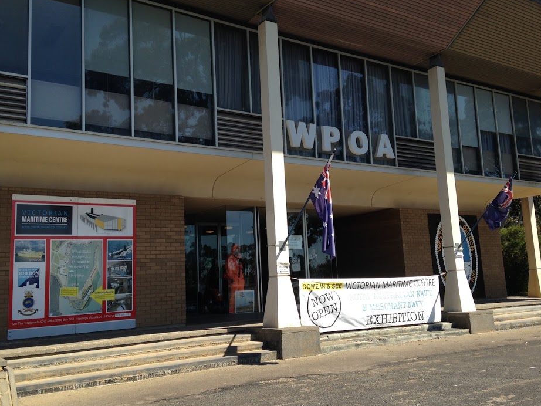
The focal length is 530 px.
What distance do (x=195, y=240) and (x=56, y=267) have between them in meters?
5.13

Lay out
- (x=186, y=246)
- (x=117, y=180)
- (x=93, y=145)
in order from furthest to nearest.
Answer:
(x=186, y=246)
(x=117, y=180)
(x=93, y=145)

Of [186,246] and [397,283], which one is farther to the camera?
[186,246]

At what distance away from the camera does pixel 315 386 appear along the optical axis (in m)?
7.06

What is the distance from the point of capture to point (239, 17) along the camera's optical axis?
1152cm

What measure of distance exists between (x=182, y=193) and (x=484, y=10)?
338 inches

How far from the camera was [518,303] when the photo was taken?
15897 mm

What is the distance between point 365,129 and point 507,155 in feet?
18.7

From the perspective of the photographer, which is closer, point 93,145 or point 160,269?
point 93,145

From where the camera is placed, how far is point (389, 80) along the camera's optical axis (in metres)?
14.3

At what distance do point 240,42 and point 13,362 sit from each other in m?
7.91

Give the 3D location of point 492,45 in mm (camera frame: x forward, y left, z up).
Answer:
(13957, -5815, 4137)

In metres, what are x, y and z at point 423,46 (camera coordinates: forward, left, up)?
(13.37, -3.87, 3.96)

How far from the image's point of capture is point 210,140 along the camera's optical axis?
1118 centimetres

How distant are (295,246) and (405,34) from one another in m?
6.70

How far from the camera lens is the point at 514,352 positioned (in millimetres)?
9589

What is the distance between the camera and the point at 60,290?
10771 millimetres

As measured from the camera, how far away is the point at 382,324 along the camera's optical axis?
11661mm

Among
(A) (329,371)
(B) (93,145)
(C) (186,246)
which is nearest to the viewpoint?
(A) (329,371)

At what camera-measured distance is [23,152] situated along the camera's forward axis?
10002 mm

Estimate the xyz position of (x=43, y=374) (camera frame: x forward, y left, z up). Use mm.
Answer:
(7633, 3291, -2490)

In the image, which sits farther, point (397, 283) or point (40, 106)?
point (397, 283)

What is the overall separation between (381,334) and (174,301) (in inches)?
183
